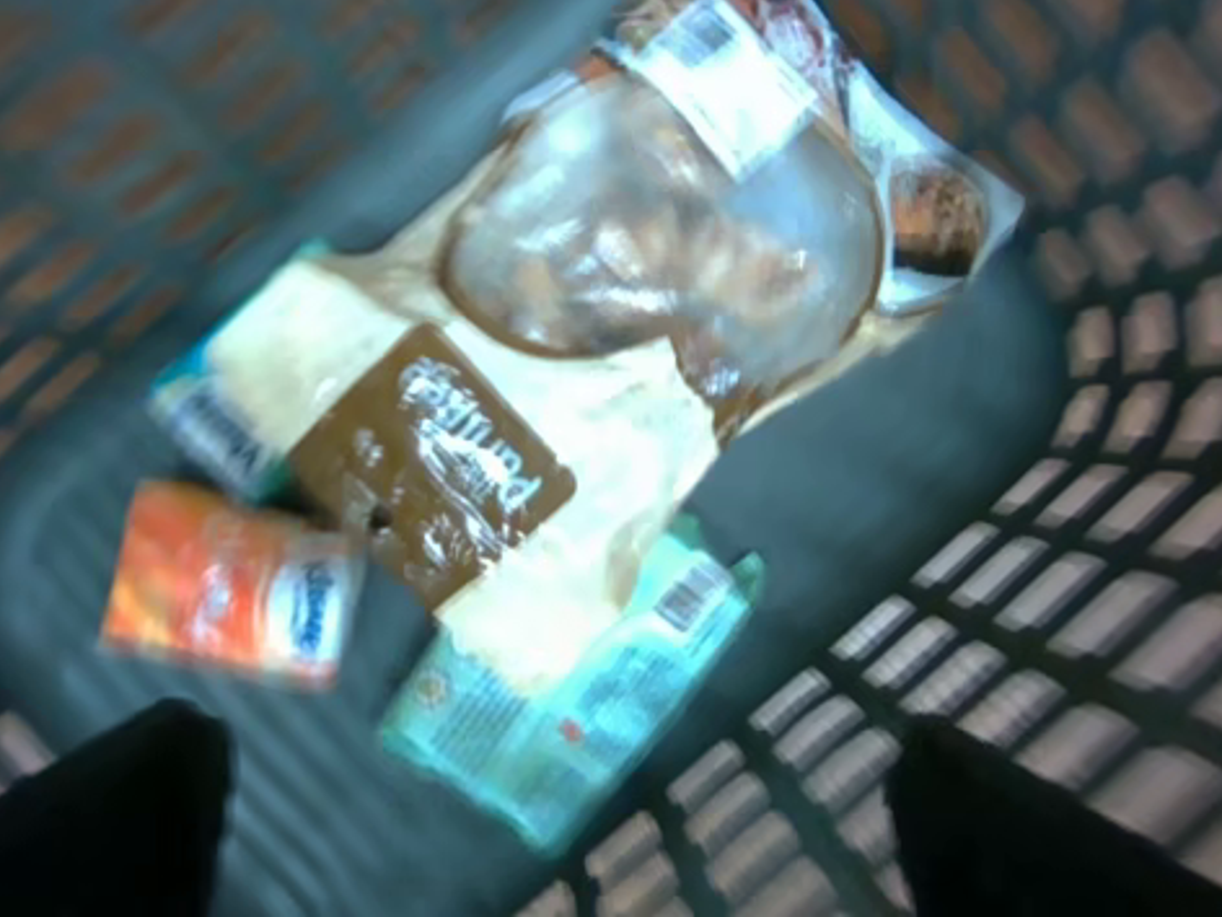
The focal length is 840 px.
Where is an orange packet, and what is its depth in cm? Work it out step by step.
Pixel: (234, 584)
Edge pixels: (119, 558), (350, 615)
Span in pixels = √((350 - 119)² + (615 - 558)²) = 238 px
Real span ≈ 7.6 cm
Depth = focal length · real span / span in pixels = 840 · 7.6 / 238 = 26.8 cm
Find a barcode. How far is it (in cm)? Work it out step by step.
Pixel: (700, 589)
Edge pixels: (669, 621), (718, 568)
Span in pixels = √((718 - 669)² + (621 - 568)²) = 72 px
Real span ≈ 2.4 cm
Depth = focal length · real span / span in pixels = 840 · 2.4 / 72 = 28.0 cm
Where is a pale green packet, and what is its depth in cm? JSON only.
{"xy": [539, 752], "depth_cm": 26.9}
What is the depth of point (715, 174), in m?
0.261
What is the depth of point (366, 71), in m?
0.243
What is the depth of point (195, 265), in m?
0.262
